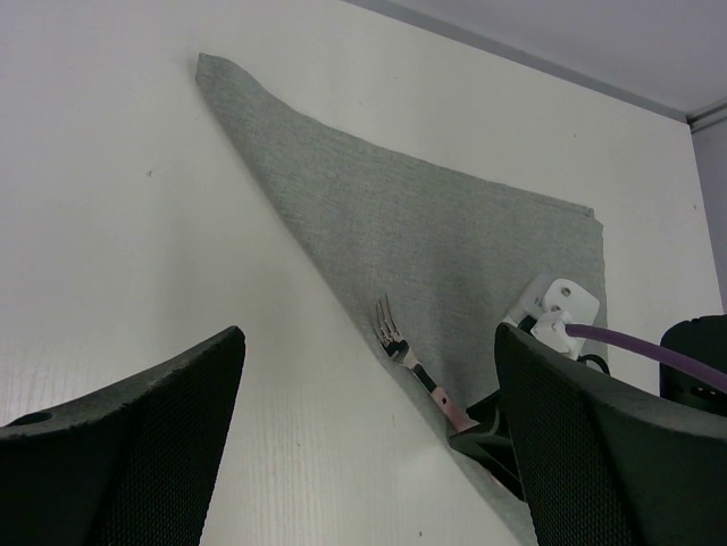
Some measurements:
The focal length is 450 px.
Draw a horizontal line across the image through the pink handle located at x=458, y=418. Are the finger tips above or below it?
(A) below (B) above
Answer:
(B) above
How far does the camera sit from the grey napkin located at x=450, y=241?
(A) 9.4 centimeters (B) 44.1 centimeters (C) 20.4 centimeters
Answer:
(B) 44.1 centimeters
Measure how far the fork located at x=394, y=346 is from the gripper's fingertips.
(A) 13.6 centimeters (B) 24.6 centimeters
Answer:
(B) 24.6 centimeters
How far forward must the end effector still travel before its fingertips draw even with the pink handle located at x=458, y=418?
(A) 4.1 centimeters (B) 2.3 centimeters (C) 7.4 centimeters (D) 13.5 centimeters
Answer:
(C) 7.4 centimeters
